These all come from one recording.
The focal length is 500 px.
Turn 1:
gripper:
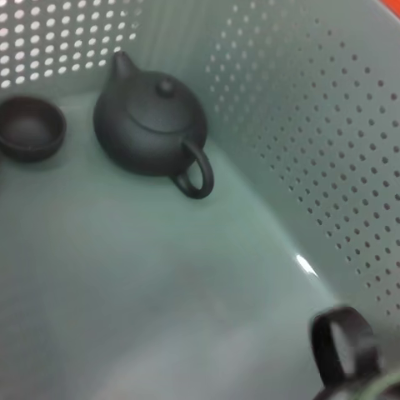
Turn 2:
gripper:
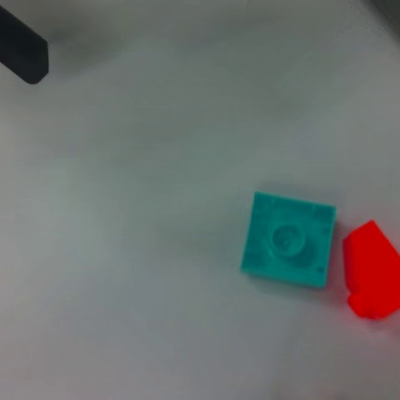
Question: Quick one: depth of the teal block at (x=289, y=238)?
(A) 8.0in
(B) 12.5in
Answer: (A)

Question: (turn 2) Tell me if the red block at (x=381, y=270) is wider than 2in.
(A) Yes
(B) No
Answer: (B)

